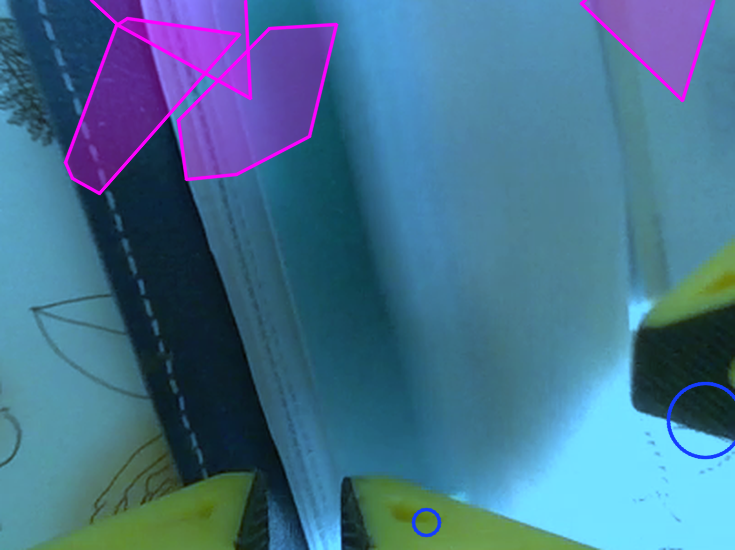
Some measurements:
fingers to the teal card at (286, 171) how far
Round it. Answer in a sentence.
The separation between the fingertips and the teal card at (286, 171) measures 4 centimeters.

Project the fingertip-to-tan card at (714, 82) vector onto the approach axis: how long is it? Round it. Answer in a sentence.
The fingertips would draw even with the tan card at (714, 82) after a forward move of 7 centimeters.

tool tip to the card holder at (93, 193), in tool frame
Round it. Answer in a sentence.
Relative to the gripper's fingertips, the card holder at (93, 193) is positioned 3 centimeters left, 4 centimeters up and 1 centimeter forward.

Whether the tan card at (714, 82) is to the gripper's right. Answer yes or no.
Yes

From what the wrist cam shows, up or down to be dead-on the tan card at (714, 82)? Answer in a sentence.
Per the wrist feed, pointing the jaws at the tan card at (714, 82) needs a move up.

